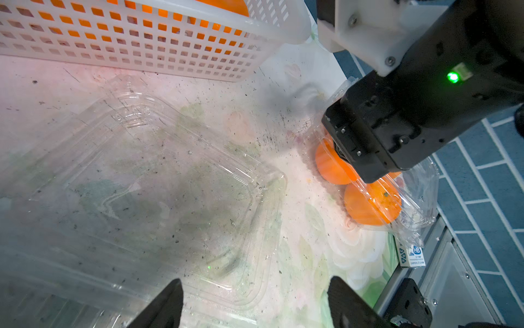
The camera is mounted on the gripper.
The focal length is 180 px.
Operator: Which way should I jog the tool to line it up with the container at [137, 203], left or right?
(a) left (b) right
Robot: a
Operator: how much further does the gripper need to advance to be level with the white basket at [186, 38]
(a) 0.103 metres (b) 0.146 metres
Robot: b
Operator: You're looking through the wrist camera. How would you move to aim straight at the white basket at [186, 38]?
(a) right 0.065 metres / down 0.117 metres (b) left 0.065 metres / down 0.117 metres (c) right 0.065 metres / up 0.117 metres (d) left 0.065 metres / up 0.117 metres
Robot: d
Operator: Which way, and how far, should the hand shift sideways to be centered on the orange at [335, 170]?
(a) left 0.109 metres (b) right 0.109 metres
Robot: b
Operator: How far in front of the end effector tip, along its axis, is the orange at [335, 170]?
(a) 0.356 metres (b) 0.165 metres
Robot: b
